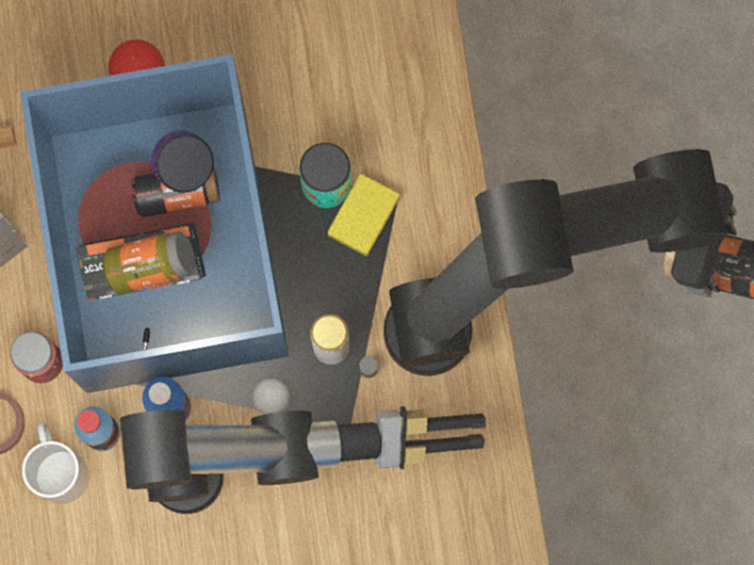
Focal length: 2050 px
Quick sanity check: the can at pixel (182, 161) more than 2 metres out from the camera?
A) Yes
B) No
A
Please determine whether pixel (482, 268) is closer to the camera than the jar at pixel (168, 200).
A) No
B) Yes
B
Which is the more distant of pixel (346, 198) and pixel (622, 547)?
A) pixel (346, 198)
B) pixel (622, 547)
B
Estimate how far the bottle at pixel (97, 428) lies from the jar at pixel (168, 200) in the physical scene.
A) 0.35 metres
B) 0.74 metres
A
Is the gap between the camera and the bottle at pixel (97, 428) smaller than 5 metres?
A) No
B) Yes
B
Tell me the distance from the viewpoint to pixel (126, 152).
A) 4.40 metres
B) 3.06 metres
B
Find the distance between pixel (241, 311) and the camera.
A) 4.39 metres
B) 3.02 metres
B
